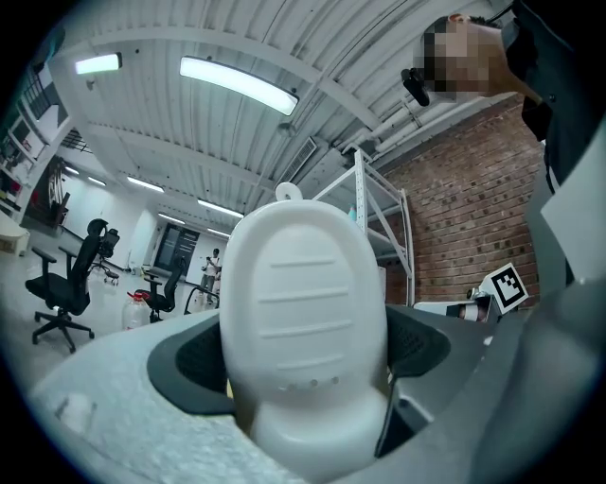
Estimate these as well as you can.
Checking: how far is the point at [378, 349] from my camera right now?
About 0.064 m
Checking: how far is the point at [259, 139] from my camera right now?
About 1.749 m
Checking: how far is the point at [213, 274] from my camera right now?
About 3.712 m
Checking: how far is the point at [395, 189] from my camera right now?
About 0.998 m
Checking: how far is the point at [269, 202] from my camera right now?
About 3.358 m
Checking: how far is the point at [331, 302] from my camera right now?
About 0.076 m
